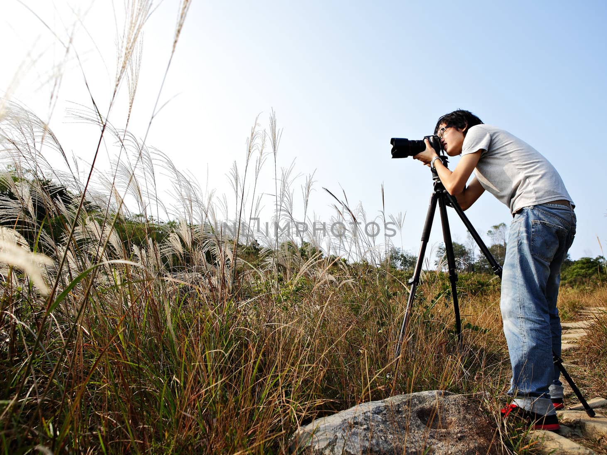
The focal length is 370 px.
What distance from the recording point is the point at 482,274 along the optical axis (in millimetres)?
8127

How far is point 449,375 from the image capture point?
89.7 inches

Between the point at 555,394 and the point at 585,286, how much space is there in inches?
308

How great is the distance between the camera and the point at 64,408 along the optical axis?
54.9 inches

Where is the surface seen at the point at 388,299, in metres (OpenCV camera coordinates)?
(0.73, 0.62, 3.17)

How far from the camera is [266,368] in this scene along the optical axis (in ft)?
6.36

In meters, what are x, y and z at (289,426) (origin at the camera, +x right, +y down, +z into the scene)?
(-0.06, 0.89, 1.64)

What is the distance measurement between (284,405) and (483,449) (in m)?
0.97

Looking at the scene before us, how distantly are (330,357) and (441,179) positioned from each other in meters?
1.34

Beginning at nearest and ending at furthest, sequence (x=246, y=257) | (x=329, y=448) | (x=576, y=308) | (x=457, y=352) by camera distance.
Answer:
(x=329, y=448) < (x=457, y=352) < (x=246, y=257) < (x=576, y=308)

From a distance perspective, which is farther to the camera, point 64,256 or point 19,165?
point 19,165

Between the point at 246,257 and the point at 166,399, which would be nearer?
the point at 166,399

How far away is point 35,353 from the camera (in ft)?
5.89

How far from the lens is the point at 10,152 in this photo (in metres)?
2.05

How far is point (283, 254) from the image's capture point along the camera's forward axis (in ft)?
11.6

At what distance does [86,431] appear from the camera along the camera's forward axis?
1322mm

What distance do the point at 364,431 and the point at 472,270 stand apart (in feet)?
22.7

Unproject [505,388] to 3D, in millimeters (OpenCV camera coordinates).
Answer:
(1383, 1104, 2541)

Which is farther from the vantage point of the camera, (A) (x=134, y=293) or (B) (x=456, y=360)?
(B) (x=456, y=360)

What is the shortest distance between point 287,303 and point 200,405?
1.35 metres

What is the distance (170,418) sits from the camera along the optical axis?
56.3 inches

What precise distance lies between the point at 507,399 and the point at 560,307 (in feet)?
16.6

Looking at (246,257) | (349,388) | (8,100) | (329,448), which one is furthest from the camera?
(246,257)
